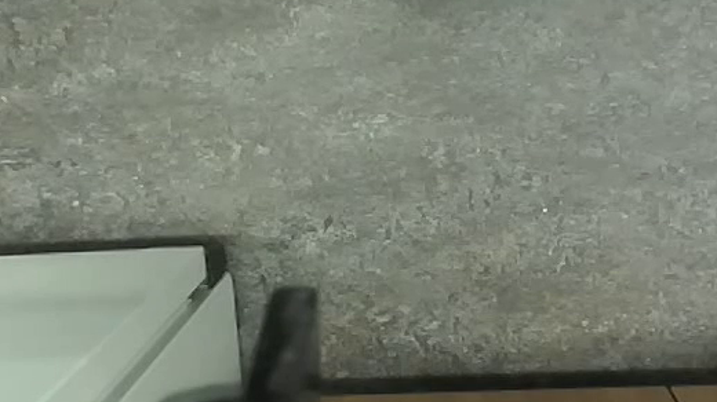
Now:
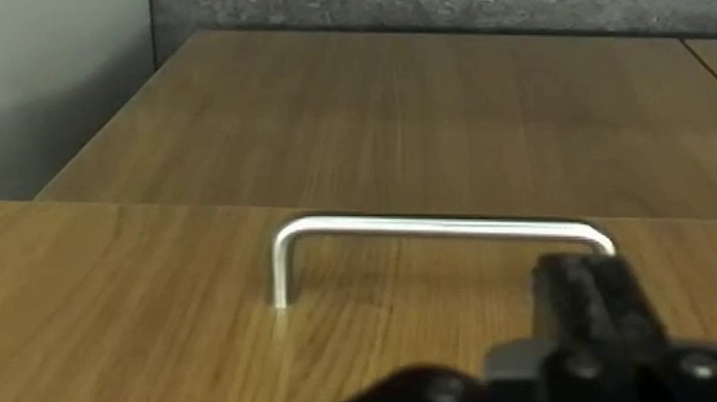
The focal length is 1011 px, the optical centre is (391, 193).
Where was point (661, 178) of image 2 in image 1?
out of view
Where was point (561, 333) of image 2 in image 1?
on the gripper
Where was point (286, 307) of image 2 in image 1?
out of view
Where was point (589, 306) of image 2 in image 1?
on the gripper
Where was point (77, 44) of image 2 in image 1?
out of view
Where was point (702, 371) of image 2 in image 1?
on the gripper
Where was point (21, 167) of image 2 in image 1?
out of view
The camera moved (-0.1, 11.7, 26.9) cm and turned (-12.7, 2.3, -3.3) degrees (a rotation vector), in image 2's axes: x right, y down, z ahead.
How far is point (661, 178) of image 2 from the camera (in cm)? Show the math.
Same point in image 1: out of view, so can't triangulate
Estimated depth ≈ 60.4 cm
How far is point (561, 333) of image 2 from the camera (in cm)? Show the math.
Same point in image 1: it moves with the camera, so can't triangulate
Estimated depth ≈ 14.3 cm
